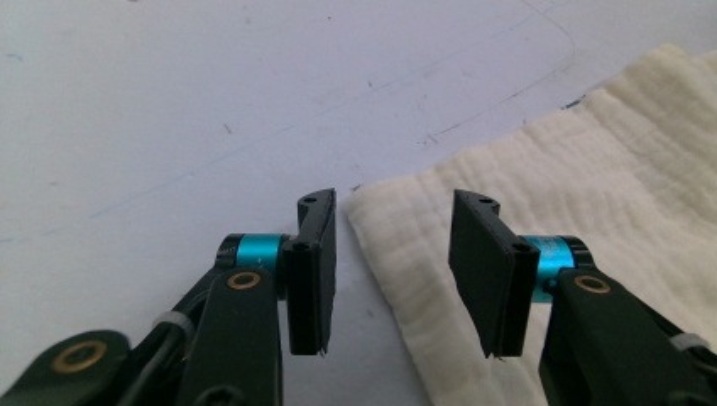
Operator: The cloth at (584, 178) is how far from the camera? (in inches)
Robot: I'd estimate 6 in.
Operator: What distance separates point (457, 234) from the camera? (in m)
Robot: Depth: 0.10 m.
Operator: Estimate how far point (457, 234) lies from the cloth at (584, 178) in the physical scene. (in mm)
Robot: Somewhere around 90 mm.
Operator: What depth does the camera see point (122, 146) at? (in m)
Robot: I'd say 0.13 m.
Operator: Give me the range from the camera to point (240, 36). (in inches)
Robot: Around 7 in.
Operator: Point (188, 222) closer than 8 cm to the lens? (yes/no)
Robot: no
